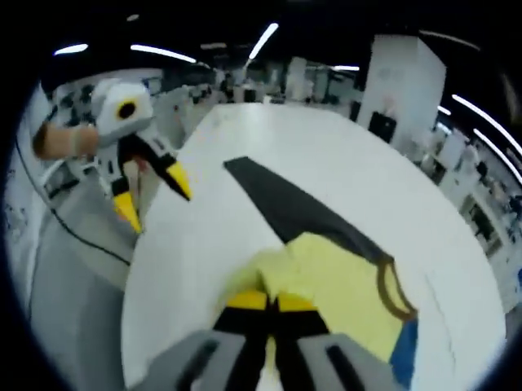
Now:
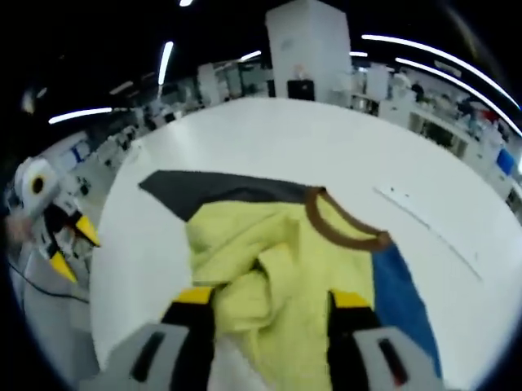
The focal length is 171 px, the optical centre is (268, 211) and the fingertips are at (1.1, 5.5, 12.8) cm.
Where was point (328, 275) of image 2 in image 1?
[373, 327]
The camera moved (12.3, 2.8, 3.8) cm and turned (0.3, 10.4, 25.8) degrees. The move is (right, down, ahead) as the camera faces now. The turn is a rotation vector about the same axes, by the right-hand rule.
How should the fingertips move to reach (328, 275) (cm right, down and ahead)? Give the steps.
Match in image 1: (373, 327)
Lens distortion: too large to triangulate
Depth by eye ≈ 17.1 cm
Right of the camera ≈ 6.5 cm
Down from the camera ≈ 7.1 cm
Offset = (right, down, depth) - fingertips = (6.5, 7.1, 17.1) - (1.1, 5.5, 12.8) = (5.4, 1.6, 4.3) cm
If I closed now, would that point be between the fingertips? no
